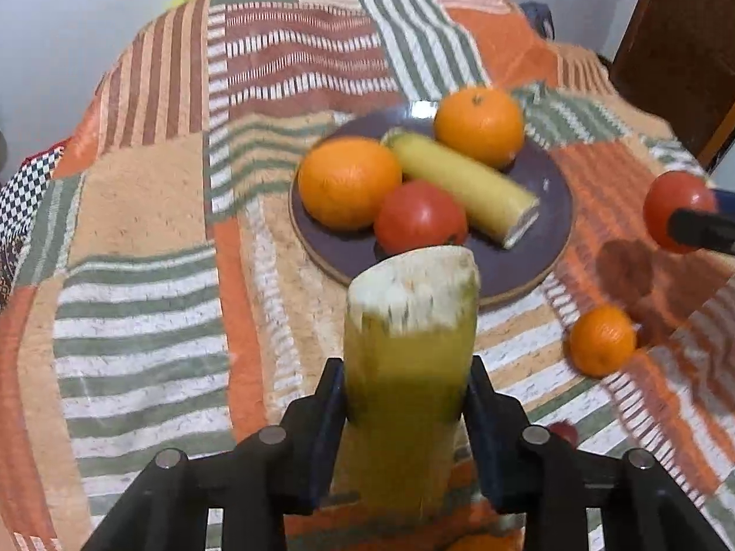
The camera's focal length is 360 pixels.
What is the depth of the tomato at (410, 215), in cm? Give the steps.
True size ≈ 4.7 cm
Opposite edges: (374, 222), (463, 207)
Size in pixels = sqrt((463 - 374)^2 + (222 - 207)^2) = 90 px
Distance from the camera = focal length * true size / size in pixels = 360 * 4.7 / 90 = 18.8 cm
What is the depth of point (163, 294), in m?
0.19
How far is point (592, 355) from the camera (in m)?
0.17
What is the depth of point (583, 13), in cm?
137.7
